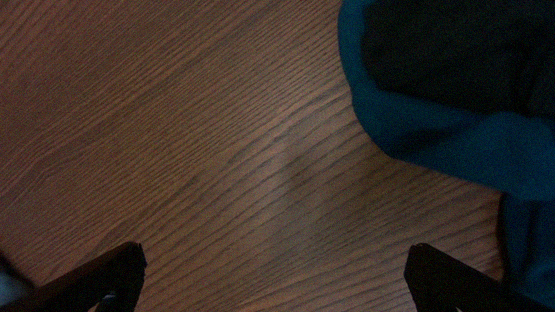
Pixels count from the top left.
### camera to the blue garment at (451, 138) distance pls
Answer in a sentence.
The blue garment at (451, 138) sits 6.5 inches from the camera.

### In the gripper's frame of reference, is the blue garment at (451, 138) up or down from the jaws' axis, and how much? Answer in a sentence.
The up/down move of the end effector in its own frame that lines it up with the blue garment at (451, 138) is 0.4 inches up.

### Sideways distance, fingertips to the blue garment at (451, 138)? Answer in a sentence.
Measured left/right from the fingertips, the blue garment at (451, 138) sits 4.1 inches to the right.

